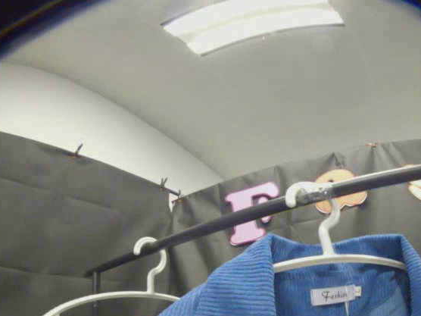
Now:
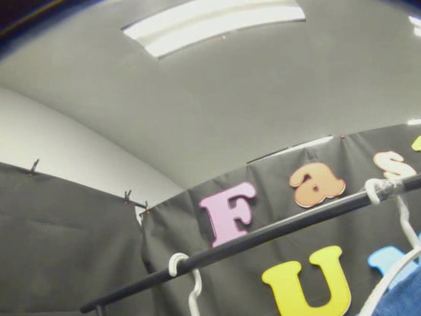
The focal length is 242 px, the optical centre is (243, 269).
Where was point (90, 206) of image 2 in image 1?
[126, 189]
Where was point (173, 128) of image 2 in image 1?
[220, 122]
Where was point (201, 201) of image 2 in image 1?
[228, 196]
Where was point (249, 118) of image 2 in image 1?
[296, 119]
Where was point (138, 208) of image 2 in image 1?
[172, 195]
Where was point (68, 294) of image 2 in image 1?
[90, 264]
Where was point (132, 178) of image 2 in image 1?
[175, 168]
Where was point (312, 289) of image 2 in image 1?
hidden
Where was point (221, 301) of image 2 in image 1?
hidden
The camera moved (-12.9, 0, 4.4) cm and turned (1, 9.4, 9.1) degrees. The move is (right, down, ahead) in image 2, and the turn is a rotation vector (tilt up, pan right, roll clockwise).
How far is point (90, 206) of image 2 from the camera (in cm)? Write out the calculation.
Match in image 1: (126, 189)
Lens distortion: too large to triangulate
Estimated depth ≈ 95.1 cm
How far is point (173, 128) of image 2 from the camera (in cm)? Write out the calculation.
Match in image 1: (220, 122)
Lens distortion: too large to triangulate
Estimated depth ≈ 190.9 cm
